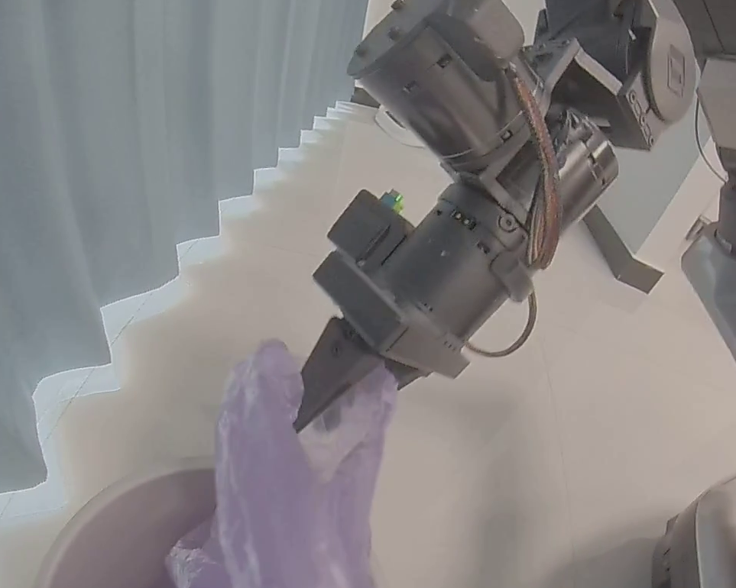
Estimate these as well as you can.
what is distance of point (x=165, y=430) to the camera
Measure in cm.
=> 52.5
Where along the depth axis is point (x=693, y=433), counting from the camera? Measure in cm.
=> 76.5
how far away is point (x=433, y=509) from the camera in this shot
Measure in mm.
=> 517
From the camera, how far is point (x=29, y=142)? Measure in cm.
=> 35.8
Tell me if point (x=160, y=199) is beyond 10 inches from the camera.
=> yep
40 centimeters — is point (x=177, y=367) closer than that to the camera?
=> nope
